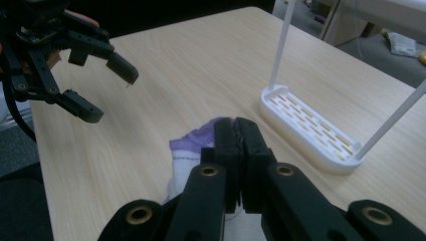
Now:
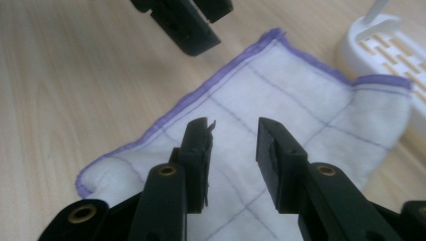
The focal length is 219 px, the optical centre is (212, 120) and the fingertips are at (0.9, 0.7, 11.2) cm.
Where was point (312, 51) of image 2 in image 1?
[247, 105]
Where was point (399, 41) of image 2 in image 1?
[290, 98]
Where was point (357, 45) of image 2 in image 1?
[268, 101]
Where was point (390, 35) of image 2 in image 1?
[285, 95]
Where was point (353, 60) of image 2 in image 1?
[267, 110]
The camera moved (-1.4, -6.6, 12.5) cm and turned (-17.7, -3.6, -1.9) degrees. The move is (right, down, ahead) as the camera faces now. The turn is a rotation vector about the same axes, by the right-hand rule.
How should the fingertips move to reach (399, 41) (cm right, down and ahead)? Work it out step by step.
Match in image 1: (290, 98)
Lens distortion: small
Corrected for the turn = (290, 98) rotated by (17.7, 3.6, 1.9) degrees = (315, 27)
Parallax in x = 315 - 399 = -84 px
Pixels from centre = 315 - 212 = 103 px
Depth = (focal length * move right - pixels from centre * move ahead) / parallax = (219 * (-1.4) - 103 * 12.5) / (-84) = (-306.6 - 1287.5) / (-84) = -1594.1 / (-84) = 19.0 cm
Right of the camera: about 16.4 cm
Down from the camera: about -6.9 cm
From the fingertips = (right, down, depth) - fingertips = (16.4, -6.9, 19.0) - (0.9, 0.7, 11.2) = (15.5, -7.6, 7.8) cm
Between the fingers? no
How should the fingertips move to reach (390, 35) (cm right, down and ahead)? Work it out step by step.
Match in image 1: (285, 95)
Lens distortion: small
Corrected for the turn = (285, 95) rotated by (17.7, 3.6, 1.9) degrees = (310, 23)
Parallax in x = 310 - 390 = -80 px
Pixels from centre = 310 - 212 = 98 px
Depth = (focal length * move right - pixels from centre * move ahead) / parallax = (219 * (-1.4) - 98 * 12.5) / (-80) = (-306.6 - 1225) / (-80) = -1531.6 / (-80) = 19.1 cm
Right of the camera: about 15.7 cm
Down from the camera: about -7.5 cm
From the fingertips = (right, down, depth) - fingertips = (15.7, -7.5, 19.1) - (0.9, 0.7, 11.2) = (14.8, -8.2, 7.9) cm
Between the fingers? no
